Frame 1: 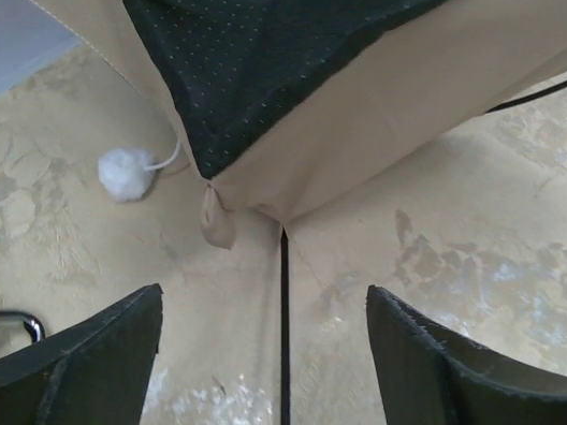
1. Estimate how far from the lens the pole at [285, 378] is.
27.2 cm
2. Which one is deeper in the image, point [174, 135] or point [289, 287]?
point [174, 135]
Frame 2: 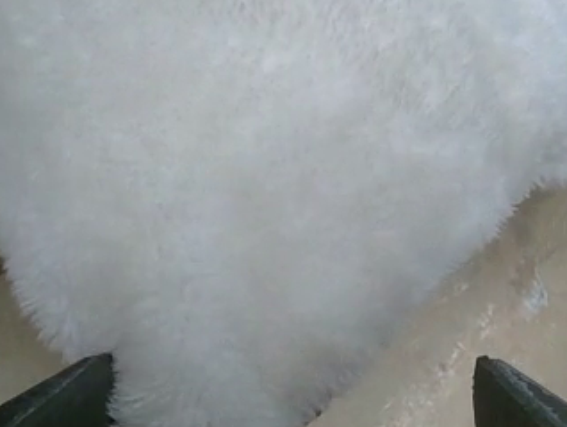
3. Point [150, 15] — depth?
14.6 cm
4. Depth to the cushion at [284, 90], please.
14.9 cm
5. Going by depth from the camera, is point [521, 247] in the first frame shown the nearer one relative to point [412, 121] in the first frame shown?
no
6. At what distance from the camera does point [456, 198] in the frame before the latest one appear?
37.2 cm
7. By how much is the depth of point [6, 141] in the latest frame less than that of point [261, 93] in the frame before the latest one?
2.4 cm
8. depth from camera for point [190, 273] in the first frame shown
30.8 cm
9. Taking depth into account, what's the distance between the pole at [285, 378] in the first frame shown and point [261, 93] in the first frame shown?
18.7 cm
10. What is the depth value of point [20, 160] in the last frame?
14.6 cm
